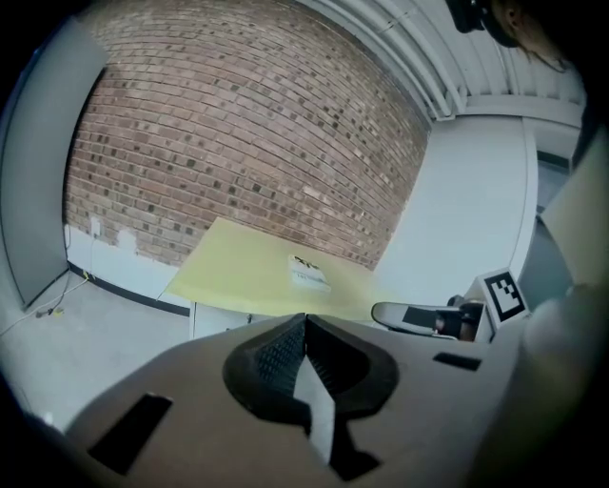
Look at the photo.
Depth estimate for the point at <200, 131>, please. Report lengths in inches. Just the number.
21.0
Depth estimate for the point at <260, 172>, please. Report lengths in inches. Just the number.
28.9
Depth estimate for the point at <383, 221>, please. Report lengths in inches. Just the number.
48.3
Depth estimate for the point at <316, 305>, please. Report lengths in inches. Just the number.
15.0
